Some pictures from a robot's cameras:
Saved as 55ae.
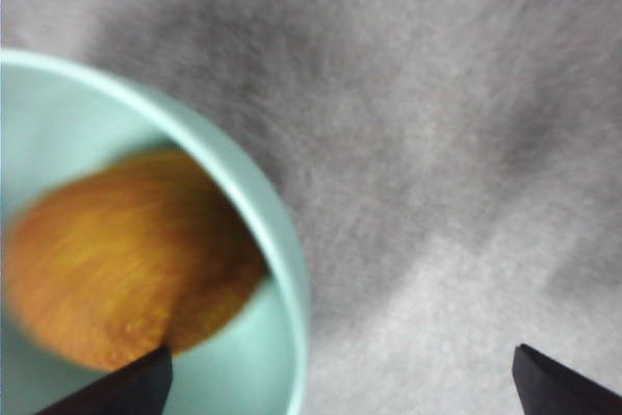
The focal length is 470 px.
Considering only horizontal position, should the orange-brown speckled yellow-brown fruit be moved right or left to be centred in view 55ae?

right

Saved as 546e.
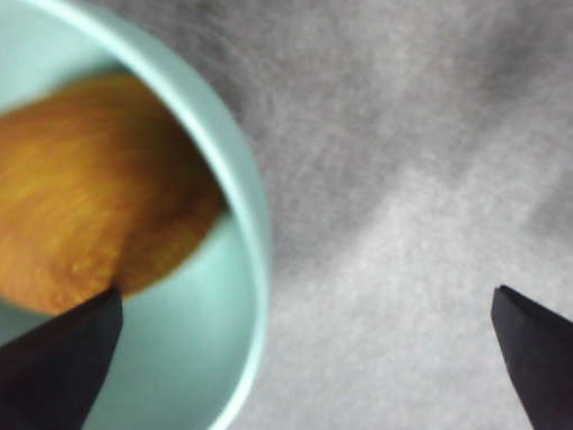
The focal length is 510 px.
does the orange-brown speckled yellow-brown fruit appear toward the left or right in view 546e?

left

